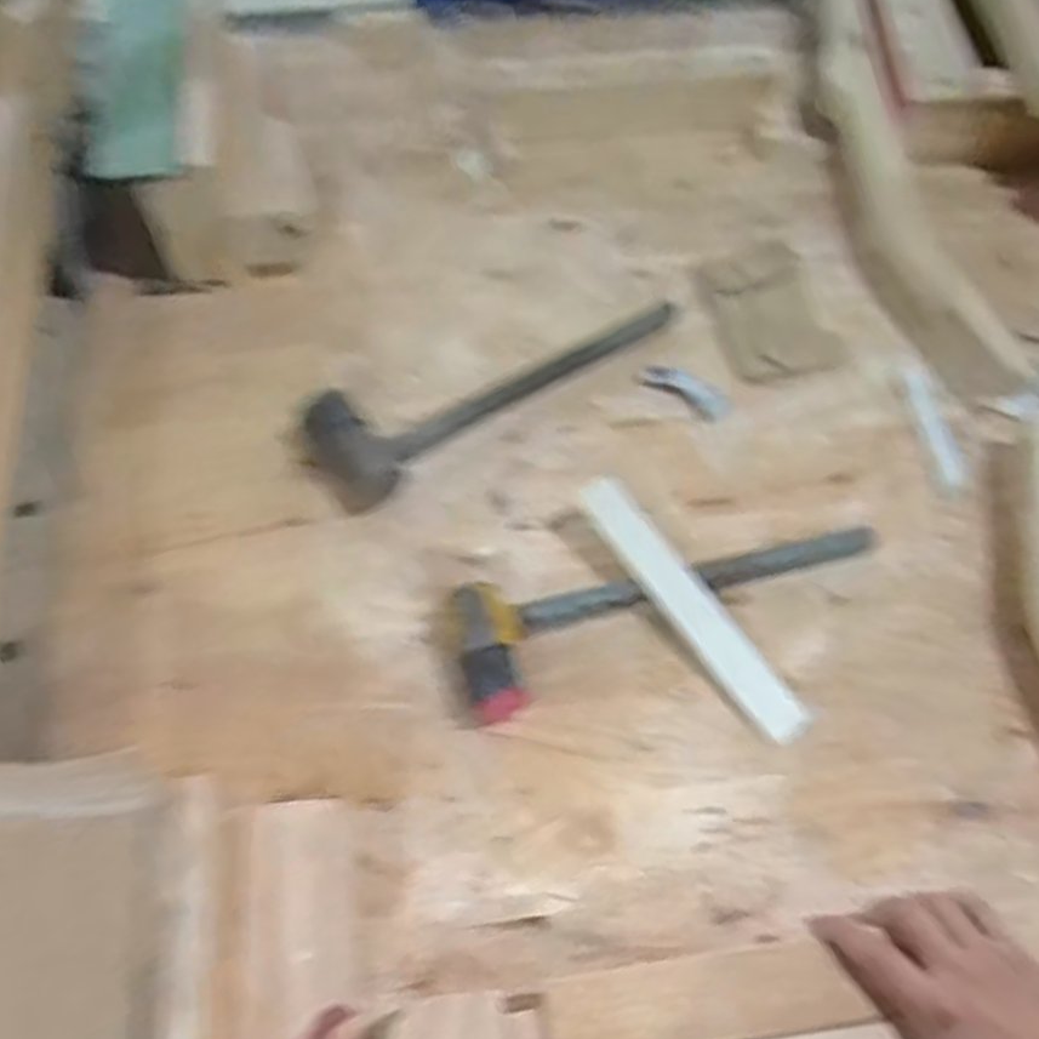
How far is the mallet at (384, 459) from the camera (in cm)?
78.2
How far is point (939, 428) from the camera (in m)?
0.829
